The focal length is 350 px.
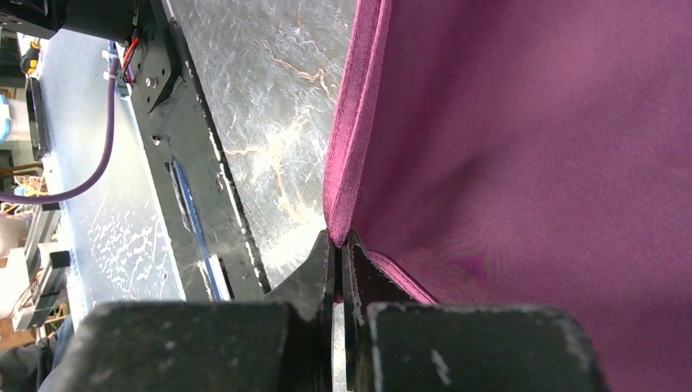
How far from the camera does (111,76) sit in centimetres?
40.5

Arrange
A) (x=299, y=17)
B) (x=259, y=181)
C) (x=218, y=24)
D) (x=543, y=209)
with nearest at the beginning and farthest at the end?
(x=543, y=209)
(x=299, y=17)
(x=259, y=181)
(x=218, y=24)

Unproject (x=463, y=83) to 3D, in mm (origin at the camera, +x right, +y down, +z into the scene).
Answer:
(46, -44, 135)

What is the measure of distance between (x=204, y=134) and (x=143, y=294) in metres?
0.219

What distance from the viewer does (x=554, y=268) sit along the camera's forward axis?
0.132 metres

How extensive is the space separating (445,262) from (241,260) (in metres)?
0.169

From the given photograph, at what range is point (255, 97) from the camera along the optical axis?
24.4 centimetres

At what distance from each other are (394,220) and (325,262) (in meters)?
0.053

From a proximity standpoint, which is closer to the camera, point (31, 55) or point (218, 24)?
point (218, 24)

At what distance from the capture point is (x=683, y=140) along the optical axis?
0.105 m

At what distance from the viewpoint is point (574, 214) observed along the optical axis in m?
0.124

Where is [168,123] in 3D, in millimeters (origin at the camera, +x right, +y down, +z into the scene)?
(-162, -68, 324)

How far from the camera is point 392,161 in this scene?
0.463 feet

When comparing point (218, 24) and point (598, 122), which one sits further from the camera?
point (218, 24)

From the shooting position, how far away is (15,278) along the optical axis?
0.749 metres

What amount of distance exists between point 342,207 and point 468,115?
0.203 feet

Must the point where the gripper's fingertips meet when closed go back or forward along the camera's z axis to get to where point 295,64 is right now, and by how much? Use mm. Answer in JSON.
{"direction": "forward", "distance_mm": 66}

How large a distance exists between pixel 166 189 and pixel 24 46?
2.108ft

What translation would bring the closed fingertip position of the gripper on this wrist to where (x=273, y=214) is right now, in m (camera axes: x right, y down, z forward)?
(-0.046, -0.005, 0.089)

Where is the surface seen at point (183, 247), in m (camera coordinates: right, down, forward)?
(-0.147, 0.046, 0.321)

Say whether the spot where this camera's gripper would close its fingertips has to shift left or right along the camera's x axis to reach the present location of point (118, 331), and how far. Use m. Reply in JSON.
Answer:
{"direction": "left", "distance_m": 0.019}

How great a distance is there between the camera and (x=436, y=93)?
13.8 centimetres

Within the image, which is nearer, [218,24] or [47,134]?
[218,24]

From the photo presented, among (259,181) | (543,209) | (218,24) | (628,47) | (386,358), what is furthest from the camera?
(218,24)

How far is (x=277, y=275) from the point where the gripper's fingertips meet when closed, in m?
0.107

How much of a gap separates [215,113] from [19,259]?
784 millimetres

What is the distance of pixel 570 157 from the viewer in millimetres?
120
